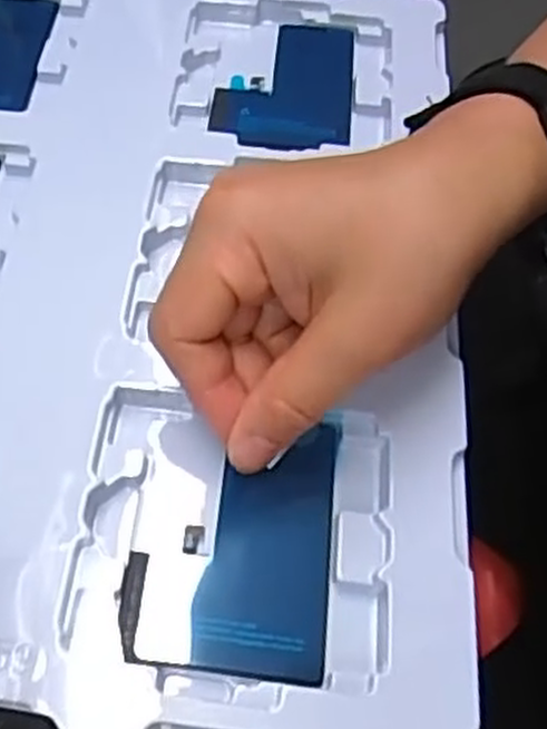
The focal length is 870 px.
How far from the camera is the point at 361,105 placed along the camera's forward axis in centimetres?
36.5

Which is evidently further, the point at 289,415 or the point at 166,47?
the point at 166,47

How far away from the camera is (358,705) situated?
0.818ft

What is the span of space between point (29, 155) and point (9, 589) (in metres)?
0.167

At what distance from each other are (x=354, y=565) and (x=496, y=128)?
13.9cm

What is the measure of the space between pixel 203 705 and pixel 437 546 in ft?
0.265

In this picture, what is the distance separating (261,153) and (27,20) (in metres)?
0.139

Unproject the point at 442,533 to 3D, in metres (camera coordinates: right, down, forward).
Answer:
(0.050, 0.049, 0.275)

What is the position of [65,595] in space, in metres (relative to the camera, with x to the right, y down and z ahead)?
(-0.061, 0.066, 0.262)

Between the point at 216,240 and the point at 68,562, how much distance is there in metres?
0.106

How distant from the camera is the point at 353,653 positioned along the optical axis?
0.884 ft

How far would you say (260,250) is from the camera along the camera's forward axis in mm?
242

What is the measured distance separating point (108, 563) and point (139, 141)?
167 millimetres

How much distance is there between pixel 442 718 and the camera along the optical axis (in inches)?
9.81

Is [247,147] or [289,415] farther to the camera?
[247,147]

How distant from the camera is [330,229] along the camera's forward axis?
242 mm

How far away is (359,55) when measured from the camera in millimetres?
384

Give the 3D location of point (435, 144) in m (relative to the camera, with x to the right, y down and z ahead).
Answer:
(0.049, -0.068, 0.264)

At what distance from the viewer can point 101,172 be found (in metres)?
0.335

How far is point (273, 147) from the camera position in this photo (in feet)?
1.141

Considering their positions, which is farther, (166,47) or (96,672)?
(166,47)
